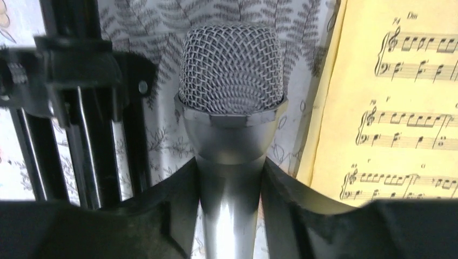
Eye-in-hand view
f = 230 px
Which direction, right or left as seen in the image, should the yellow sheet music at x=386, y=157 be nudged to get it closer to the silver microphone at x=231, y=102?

Left.

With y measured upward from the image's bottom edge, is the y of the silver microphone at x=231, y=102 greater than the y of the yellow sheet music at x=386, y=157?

Yes.

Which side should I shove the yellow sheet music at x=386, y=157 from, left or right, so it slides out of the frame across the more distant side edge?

Right.

